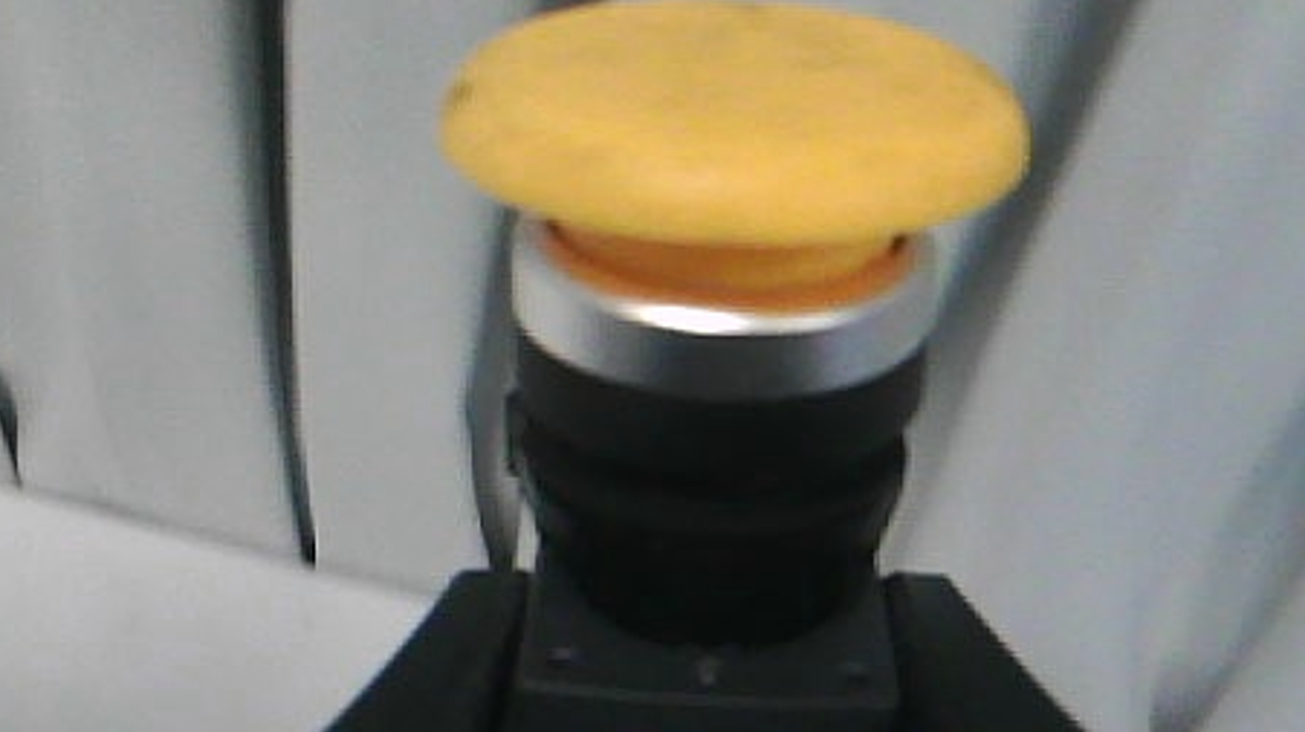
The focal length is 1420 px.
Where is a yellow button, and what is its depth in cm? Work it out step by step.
Position in the image: (776, 134)
Edges: (443, 132), (1024, 162)
Apparent size = √((1024 − 443)² + (162 − 132)²) = 582 px
True size ≈ 3.7 cm
Depth = focal length × true size / apparent size = 1420 × 3.7 / 582 = 9.0 cm
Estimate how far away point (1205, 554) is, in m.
0.454
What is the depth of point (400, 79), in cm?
38.7
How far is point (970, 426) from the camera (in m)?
0.425
